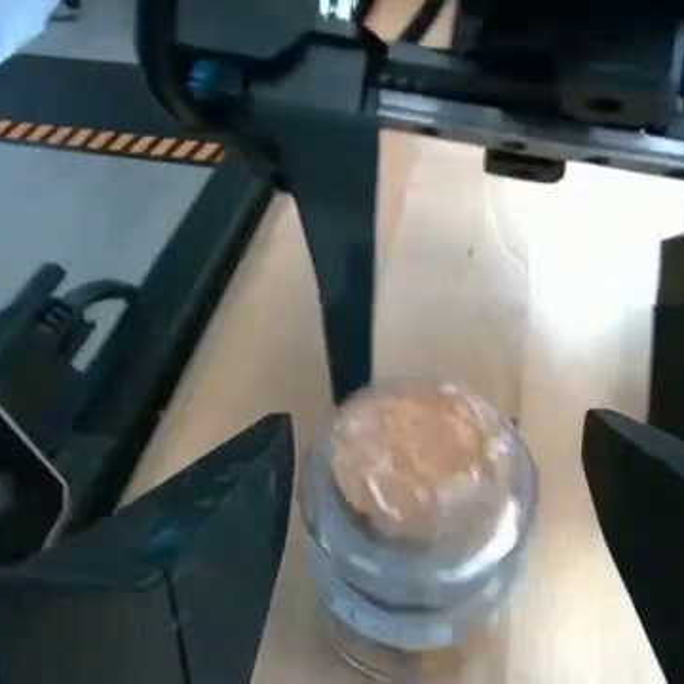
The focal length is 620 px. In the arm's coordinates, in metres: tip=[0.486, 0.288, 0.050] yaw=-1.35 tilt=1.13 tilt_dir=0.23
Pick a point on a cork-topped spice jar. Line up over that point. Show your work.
Cork-topped spice jar: at (415, 498)
Spot straight below the gripper: (434, 445)
Gap right in the picture ≈ -0.004 m
Gap up in the picture ≈ -0.018 m
Picture right, in the arm's axes = (cos(yaw), sin(yaw)) = (cos(-1.35), sin(-1.35)) = (0.219, -0.976)
Picture up, in the arm's axes = (-sin(yaw), cos(yaw)) = (0.976, 0.219)
Move = gap right * picture right + gap up * picture up = -0.004 * (0.219, -0.976) + (-0.018) * (0.976, 0.219) = (-0.018, 0.000) m
New position = tip + move = (0.486, 0.288) + (-0.018, 0.000) = (0.468, 0.288) m
Length of the move = sqrt((-0.018)^2 + 0.000^2) = 0.018 m
Lined up already (within 0.02 m)? 0.018 < 0.02, so yes
